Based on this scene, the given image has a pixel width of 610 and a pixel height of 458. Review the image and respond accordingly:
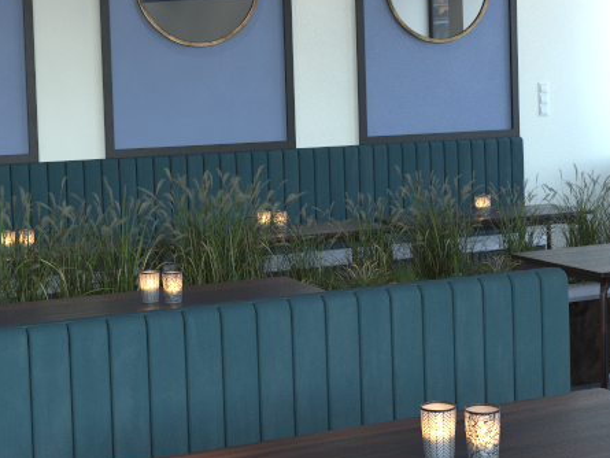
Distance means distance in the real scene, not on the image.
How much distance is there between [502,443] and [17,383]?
1.33m

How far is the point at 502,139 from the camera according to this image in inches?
345

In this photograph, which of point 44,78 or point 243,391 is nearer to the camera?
point 243,391

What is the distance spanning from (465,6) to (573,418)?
5990 millimetres

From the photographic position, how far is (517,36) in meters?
8.78

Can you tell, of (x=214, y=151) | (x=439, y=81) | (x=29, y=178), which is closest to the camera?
(x=29, y=178)

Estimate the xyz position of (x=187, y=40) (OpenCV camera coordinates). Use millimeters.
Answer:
(-763, -1220, 7810)

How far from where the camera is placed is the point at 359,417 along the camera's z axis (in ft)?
12.3

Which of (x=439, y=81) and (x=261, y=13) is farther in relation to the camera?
(x=439, y=81)

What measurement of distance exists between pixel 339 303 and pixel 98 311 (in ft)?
4.21

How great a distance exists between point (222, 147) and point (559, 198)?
8.90 ft

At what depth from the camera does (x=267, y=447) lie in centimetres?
285

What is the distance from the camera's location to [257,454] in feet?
9.19

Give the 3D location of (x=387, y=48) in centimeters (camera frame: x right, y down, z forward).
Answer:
(57, -126, 840)

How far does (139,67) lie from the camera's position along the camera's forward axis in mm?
7715

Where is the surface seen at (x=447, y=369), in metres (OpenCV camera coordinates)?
(0.45, 0.44, 3.86)

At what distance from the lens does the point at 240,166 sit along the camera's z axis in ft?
26.1

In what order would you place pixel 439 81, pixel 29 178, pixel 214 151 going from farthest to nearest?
pixel 439 81 > pixel 214 151 > pixel 29 178

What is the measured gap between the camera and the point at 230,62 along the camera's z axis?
7.96 metres

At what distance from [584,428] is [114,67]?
17.4 ft

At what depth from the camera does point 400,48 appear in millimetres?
8435

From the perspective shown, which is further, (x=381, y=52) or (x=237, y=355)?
(x=381, y=52)

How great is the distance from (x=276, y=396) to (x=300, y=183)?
4591 mm
